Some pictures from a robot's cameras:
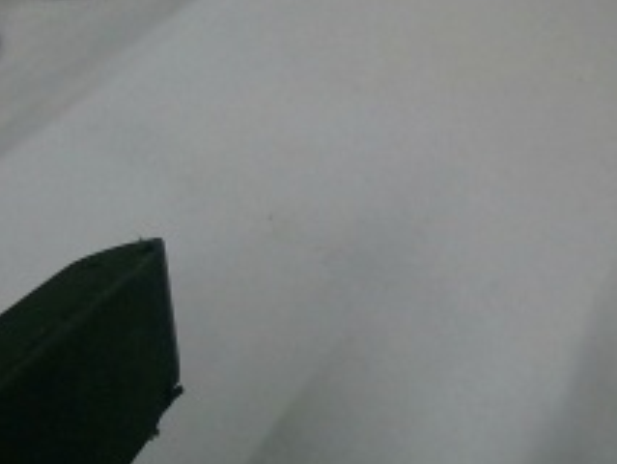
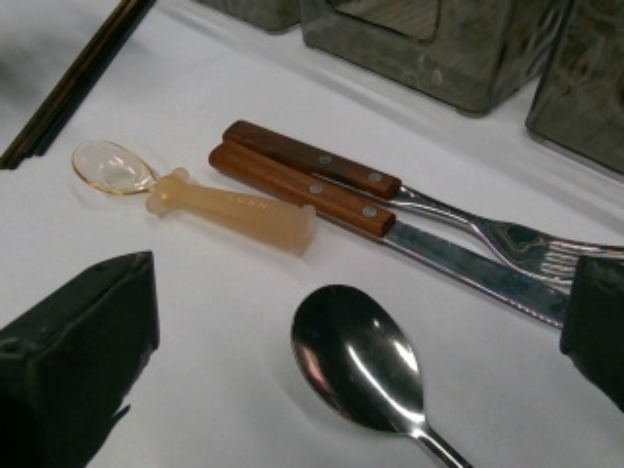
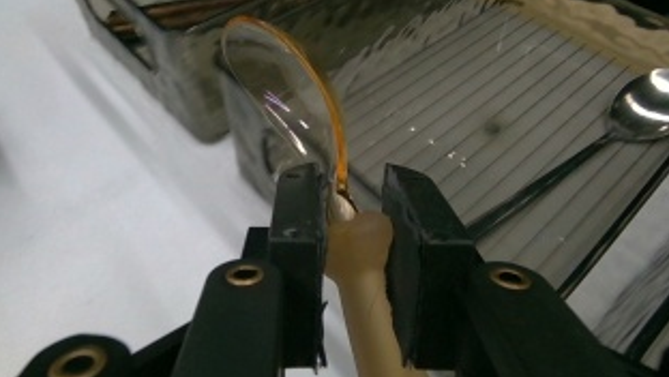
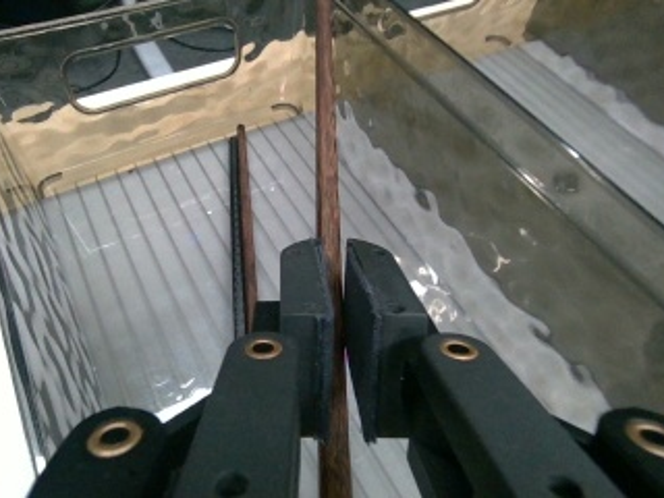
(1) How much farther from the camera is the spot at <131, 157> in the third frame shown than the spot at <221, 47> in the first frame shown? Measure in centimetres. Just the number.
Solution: 5.6
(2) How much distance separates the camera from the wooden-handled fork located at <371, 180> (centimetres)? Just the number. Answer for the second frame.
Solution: 18.7
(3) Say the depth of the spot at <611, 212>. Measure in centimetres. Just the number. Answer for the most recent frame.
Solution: 15.0
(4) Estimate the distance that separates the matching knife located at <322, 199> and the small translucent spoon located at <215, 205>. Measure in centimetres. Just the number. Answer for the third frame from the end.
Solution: 4.7
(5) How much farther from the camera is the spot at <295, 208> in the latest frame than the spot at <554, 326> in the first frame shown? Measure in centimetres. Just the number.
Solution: 8.8
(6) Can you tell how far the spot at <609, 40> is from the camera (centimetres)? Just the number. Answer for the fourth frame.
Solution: 29.1
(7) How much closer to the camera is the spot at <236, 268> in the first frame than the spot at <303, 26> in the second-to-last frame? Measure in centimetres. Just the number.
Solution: 9.5
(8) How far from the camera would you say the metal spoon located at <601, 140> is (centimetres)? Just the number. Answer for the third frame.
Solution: 26.8
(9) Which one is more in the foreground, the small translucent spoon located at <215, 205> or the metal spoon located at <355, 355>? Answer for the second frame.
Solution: metal spoon
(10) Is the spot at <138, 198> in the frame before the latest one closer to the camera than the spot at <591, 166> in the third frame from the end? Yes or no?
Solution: no
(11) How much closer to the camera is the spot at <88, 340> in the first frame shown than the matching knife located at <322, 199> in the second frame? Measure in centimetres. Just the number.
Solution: 11.0
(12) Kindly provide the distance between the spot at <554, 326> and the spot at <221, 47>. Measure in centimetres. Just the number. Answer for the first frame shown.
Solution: 12.6
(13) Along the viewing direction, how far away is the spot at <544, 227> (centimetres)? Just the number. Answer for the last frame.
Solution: 15.6
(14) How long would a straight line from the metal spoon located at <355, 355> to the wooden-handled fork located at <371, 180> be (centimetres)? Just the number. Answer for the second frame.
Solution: 8.5
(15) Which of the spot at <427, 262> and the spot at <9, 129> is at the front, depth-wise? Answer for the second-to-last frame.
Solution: spot at <427, 262>
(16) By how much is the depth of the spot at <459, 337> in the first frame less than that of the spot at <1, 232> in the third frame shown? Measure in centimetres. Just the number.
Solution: 8.5
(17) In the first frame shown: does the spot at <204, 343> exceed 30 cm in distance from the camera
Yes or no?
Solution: no
